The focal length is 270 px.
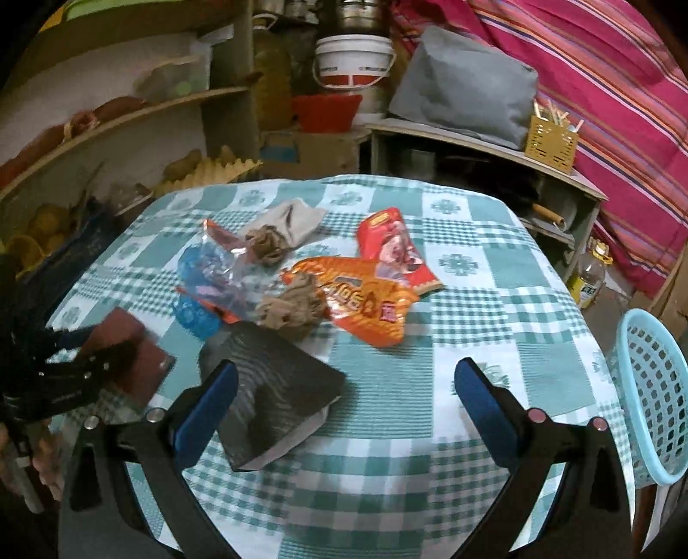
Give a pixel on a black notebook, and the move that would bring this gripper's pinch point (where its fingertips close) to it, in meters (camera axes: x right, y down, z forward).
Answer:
(270, 395), offset (-0.041, 0.024, 0.000)

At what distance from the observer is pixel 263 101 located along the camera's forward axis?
704 millimetres

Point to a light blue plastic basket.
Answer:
(653,395)

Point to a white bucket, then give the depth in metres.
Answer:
(353, 56), 0.667 metres

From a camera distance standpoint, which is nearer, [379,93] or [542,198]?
[542,198]

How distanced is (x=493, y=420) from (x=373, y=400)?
107 mm

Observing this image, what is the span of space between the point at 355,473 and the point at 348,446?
1.8cm

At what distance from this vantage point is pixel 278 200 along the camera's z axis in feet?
1.32

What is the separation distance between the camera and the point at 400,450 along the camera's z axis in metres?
0.14

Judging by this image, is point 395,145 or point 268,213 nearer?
point 268,213

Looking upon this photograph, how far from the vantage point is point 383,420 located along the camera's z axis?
15.6cm

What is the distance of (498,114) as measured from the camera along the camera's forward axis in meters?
0.56

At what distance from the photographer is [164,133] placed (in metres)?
0.62

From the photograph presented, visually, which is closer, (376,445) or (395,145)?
(376,445)

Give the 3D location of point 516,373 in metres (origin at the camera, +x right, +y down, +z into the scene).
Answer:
(0.139, 0.074, 0.173)

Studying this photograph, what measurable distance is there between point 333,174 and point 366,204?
0.37m

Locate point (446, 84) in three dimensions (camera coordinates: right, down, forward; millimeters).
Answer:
(307, -596, 592)

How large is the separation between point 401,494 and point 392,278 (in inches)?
5.78

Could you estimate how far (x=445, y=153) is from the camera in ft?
2.52

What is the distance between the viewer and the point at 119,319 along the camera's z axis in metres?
0.18

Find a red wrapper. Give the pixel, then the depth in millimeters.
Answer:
(391, 245), 249 millimeters

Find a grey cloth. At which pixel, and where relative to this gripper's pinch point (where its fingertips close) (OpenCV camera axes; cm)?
[297, 219], offset (-5.9, -11.3, 18.4)
